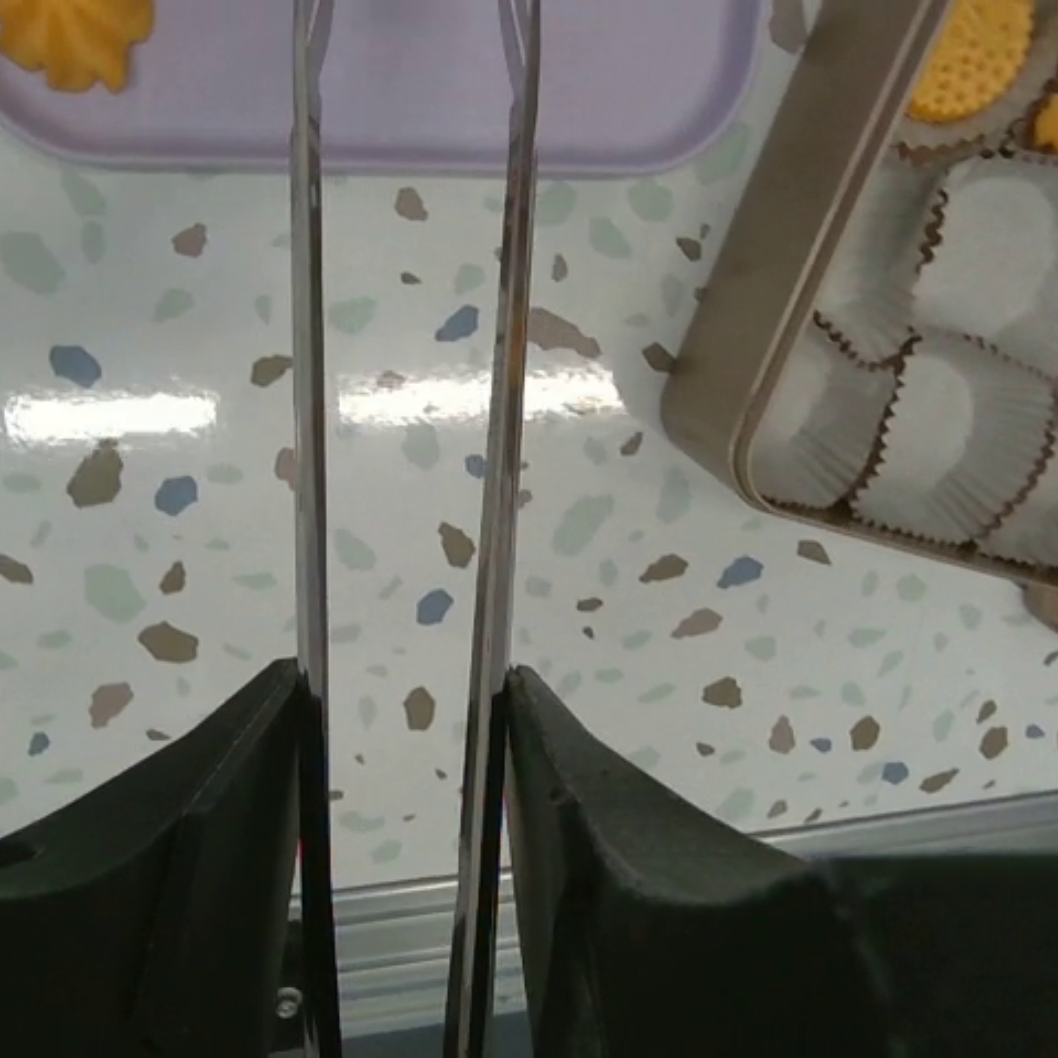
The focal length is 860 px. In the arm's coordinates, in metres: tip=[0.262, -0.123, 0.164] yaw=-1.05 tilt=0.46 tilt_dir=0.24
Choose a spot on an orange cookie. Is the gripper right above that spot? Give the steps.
Orange cookie: at (80, 42)
Going straight down, the gripper lands at: (358, 430)
Gap right in the image ~ -0.069 m
Gap up in the image ~ 0.110 m
Image right, in the arm's axes = (cos(yaw), sin(yaw)) = (cos(-1.05), sin(-1.05)) = (0.498, -0.867)
Image up, in the arm's axes = (-sin(yaw), cos(yaw)) = (0.867, 0.498)
Move = gap right * image right + gap up * image up = -0.069 * (0.498, -0.867) + 0.110 * (0.867, 0.498) = (0.061, 0.115) m
Goal = tip + move = (0.262, -0.123) + (0.061, 0.115) = (0.323, -0.008) m
Length of the move = sqrt(0.061**2 + 0.115**2) = 0.130 m
Lined up (within 0.02 m)? 0.130 >= 0.02, so no
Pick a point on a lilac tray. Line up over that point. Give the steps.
Lilac tray: at (644, 76)
Going straight down, the gripper lands at: (358, 430)
Gap right in the image ~ 0.087 m
Gap up in the image ~ 0.108 m
Image right, in the arm's axes = (cos(yaw), sin(yaw)) = (cos(-1.05), sin(-1.05)) = (0.498, -0.867)
Image up, in the arm's axes = (-sin(yaw), cos(yaw)) = (0.867, 0.498)
Move = gap right * image right + gap up * image up = 0.087 * (0.498, -0.867) + 0.108 * (0.867, 0.498) = (0.137, -0.022) m
Goal = tip + move = (0.262, -0.123) + (0.137, -0.022) = (0.399, -0.145) m
Length of the move = sqrt(0.137**2 + (-0.022)**2) = 0.139 m
Already lined up (within 0.02 m)? 0.139 >= 0.02, so no
